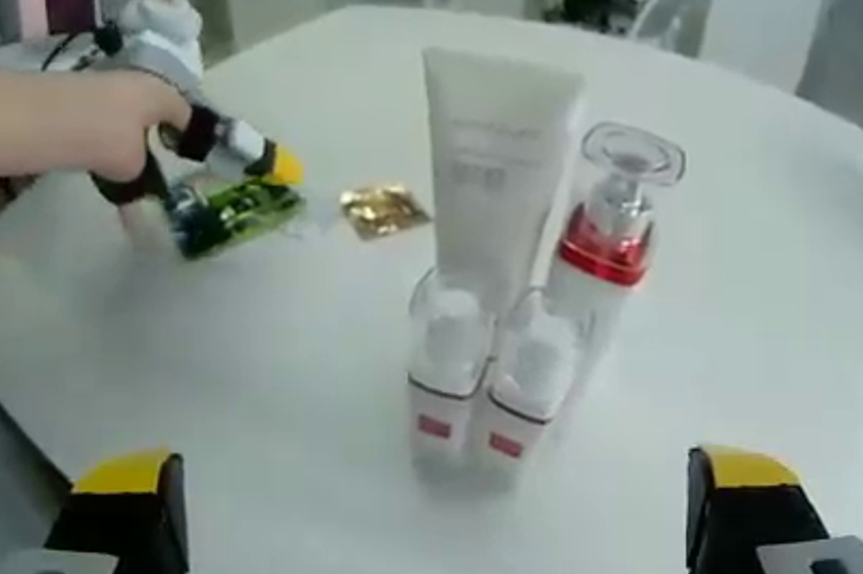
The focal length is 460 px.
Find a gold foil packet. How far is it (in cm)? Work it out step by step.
Pixel: (378, 210)
Edge pixels: (348, 218), (417, 200)
Span in the image = √((417 - 348)² + (218 - 200)²) = 71 px
True span ≈ 6.3 cm
Distance from the camera = focal length · true span / span in the image = 460 · 6.3 / 71 = 40.8 cm
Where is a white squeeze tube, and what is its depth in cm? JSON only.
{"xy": [501, 115], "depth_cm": 16.1}
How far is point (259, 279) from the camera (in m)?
0.329
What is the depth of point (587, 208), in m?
0.169
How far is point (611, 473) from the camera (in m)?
0.222
